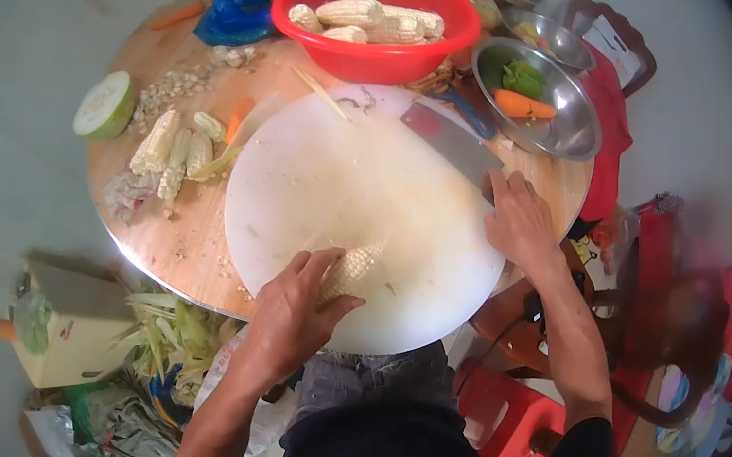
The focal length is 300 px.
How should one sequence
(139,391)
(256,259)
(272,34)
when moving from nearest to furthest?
(256,259), (272,34), (139,391)

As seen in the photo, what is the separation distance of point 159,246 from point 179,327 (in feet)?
1.489

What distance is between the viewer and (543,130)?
52.5cm

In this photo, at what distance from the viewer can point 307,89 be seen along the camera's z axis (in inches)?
20.64

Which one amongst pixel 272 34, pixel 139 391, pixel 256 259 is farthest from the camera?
pixel 139 391

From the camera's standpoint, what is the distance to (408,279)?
390 mm

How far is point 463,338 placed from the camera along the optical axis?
1.054 metres

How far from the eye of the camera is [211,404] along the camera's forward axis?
0.241 meters

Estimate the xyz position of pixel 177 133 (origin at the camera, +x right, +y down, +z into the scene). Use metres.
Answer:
(-0.297, -0.157, 0.393)

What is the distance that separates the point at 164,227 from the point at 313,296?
0.316 metres

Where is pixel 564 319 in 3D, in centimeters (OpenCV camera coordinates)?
(24.6, 10.6, 29.4)

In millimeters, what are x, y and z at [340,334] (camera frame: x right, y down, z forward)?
(-31, 137, 370)

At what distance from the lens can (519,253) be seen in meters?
0.329

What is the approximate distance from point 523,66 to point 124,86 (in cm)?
81.9

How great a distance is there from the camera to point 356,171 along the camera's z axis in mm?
430

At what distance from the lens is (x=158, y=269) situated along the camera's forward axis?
39.2 centimetres

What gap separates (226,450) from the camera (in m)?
0.236

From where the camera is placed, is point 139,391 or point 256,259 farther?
point 139,391

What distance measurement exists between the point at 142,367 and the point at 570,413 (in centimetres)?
113.9

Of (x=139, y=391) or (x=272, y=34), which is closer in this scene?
(x=272, y=34)

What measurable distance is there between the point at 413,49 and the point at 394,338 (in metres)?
0.440

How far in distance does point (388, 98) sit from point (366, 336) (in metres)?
0.376
